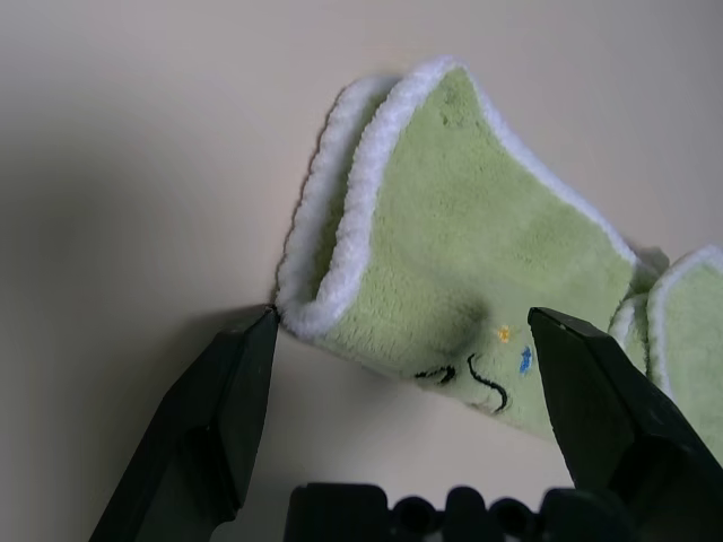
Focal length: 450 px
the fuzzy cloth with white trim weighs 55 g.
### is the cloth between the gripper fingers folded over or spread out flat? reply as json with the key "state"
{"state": "folded"}

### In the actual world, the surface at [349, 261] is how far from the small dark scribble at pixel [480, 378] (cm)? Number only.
6.6

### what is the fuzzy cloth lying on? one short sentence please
the cloth is lying on a plain pale surface.

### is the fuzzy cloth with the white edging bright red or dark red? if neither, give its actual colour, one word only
green

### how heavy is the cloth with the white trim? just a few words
it weighs 55 g

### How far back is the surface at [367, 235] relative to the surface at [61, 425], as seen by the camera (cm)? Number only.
3.3

